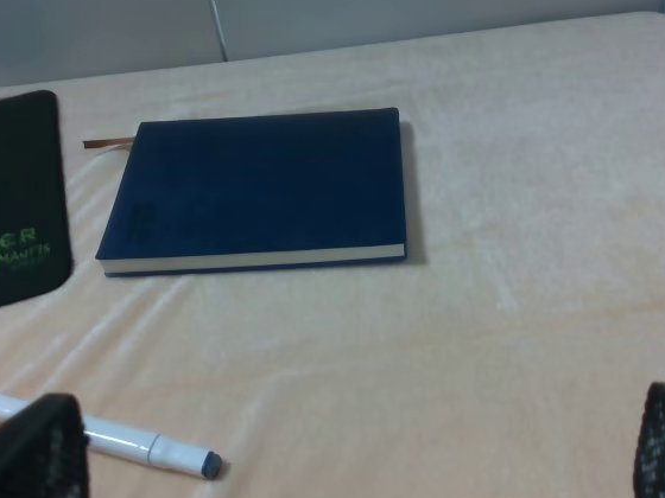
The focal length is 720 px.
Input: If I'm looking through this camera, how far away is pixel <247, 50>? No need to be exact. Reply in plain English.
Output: 686 mm, roughly.
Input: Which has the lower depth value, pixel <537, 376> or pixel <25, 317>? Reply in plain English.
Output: It looks like pixel <537, 376> is nearer.
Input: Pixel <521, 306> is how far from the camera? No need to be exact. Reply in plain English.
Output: The depth is 451 mm.
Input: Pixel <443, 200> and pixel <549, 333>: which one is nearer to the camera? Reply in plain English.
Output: Pretty sure it's pixel <549, 333>.
